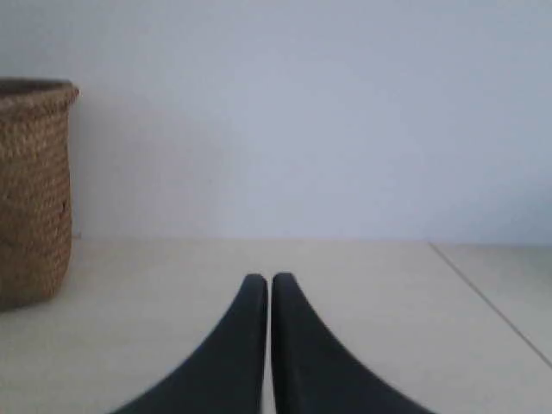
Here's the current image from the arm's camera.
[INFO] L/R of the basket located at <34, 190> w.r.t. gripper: Left.
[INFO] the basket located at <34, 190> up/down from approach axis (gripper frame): Down: 9.5 cm.
